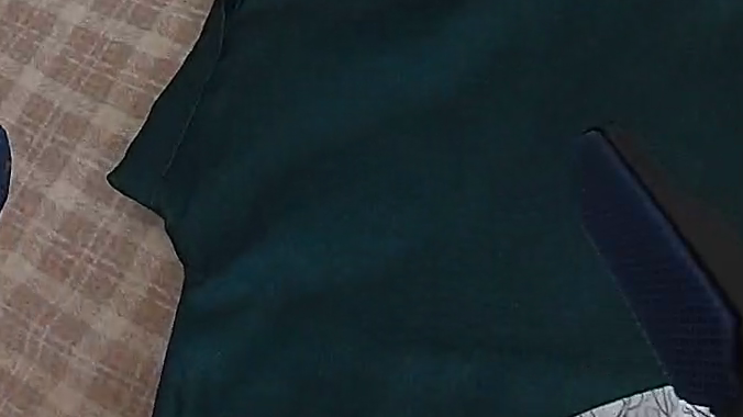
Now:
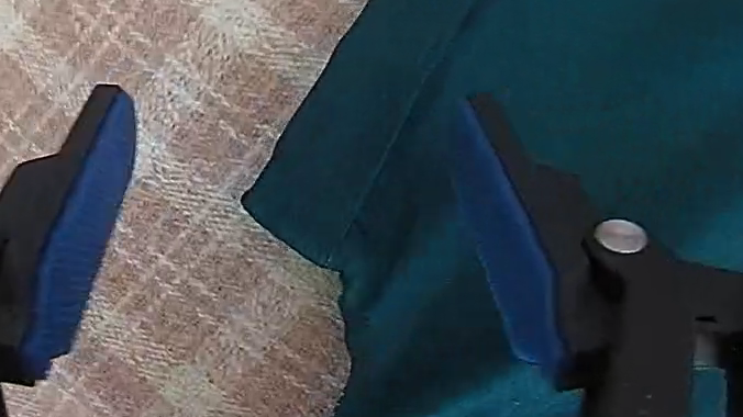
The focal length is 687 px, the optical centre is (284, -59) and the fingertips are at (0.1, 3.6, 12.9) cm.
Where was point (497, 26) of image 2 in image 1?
[230, 91]
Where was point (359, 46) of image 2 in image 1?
[159, 115]
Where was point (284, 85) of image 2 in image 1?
[129, 144]
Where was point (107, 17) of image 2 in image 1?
[43, 132]
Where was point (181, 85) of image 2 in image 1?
[86, 158]
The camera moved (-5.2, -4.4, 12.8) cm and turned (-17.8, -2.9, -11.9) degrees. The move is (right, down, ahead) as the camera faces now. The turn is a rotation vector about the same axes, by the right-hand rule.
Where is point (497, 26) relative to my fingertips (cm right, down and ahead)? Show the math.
Same point in image 1: (230, 91)
Lens distortion: small
Without the rotation = (230, 91) rotated by (17.8, 2.9, 11.9) degrees = (258, -134)
Shift in x = 258 - 497 = -239 px
Pixels from centre = 258 - 284 = -26 px
Depth = (focal length · move right - pixels from centre · move ahead) / shift = (687 · (-5.2) - (-26) · 12.8) / (-239) = (-3572.4 - (-332.8)) / (-239) = -3239.6 / (-239) = 13.6 cm
Right of the camera ≈ 4.4 cm
Down from the camera ≈ 1.8 cm
From the fingertips = (right, down, depth) - fingertips = (4.4, 1.8, 13.6) - (0.1, 3.6, 12.9) = (4.3, -1.8, 0.7) cm
Would closing now pinch that exact spot? maybe
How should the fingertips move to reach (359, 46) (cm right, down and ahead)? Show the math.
Same point in image 1: (159, 115)
Lens distortion: small
Without the rotation = (159, 115) rotated by (17.8, 2.9, 11.9) degrees = (187, -126)
Shift in x = 187 - 359 = -172 px
Pixels from centre = 187 - 284 = -97 px
Depth = (focal length · move right - pixels from centre · move ahead) / shift = (687 · (-5.2) - (-97) · 12.8) / (-172) = (-3572.4 - (-1241.6)) / (-172) = -2330.8 / (-172) = 13.6 cm
Right of the camera = (x - centre x) · depth / focal length = (359 - 284) · 13.6 / 687 = 1.5 cm
Down from the camera = (y - centre y) · depth / focal length = (46 - (-59)) · 13.6 / 687 = 2.1 cm
From the fingertips = (right, down, depth) - fingertips = (1.5, 2.1, 13.6) - (0.1, 3.6, 12.9) = (1.4, -1.5, 0.7) cm
Would closing now pinch that exact spot? maybe
